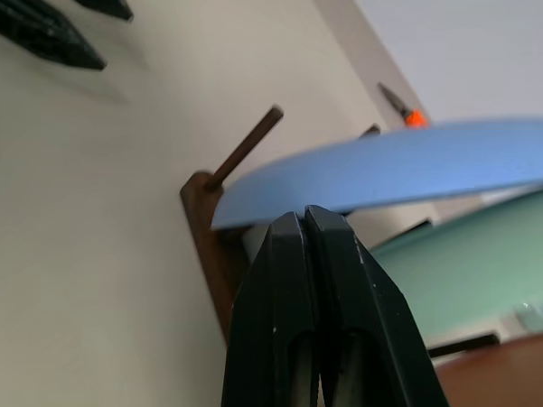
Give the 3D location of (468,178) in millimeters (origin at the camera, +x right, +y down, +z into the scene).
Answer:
(56, -7, 101)

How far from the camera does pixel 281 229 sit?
79mm

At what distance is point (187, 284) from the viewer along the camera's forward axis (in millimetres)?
216

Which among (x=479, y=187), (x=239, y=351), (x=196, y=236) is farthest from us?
(x=196, y=236)

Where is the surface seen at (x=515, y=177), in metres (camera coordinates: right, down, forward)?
(0.070, -0.007, 0.102)

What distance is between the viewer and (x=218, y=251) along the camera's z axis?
0.728 feet

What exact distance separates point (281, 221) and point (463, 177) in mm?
56

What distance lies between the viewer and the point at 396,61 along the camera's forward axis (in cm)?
64.1

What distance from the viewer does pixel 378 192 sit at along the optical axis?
10.3 cm

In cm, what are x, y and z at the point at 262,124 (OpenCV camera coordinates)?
(-0.5, -4.4, 19.8)

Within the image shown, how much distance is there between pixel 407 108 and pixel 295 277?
2.032 feet

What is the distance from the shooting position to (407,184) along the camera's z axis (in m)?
0.102

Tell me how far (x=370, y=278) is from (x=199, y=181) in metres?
0.185

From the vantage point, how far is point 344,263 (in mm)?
67

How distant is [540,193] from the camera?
128 millimetres

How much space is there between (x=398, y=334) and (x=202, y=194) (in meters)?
0.189

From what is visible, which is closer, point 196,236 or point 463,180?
point 463,180

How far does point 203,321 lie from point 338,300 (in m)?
0.165

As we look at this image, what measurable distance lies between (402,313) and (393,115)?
1.915 ft

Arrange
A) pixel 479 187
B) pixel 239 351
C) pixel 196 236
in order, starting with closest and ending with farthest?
pixel 239 351 → pixel 479 187 → pixel 196 236

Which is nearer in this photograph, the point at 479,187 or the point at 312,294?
the point at 312,294

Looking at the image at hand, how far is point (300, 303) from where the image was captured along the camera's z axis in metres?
0.061
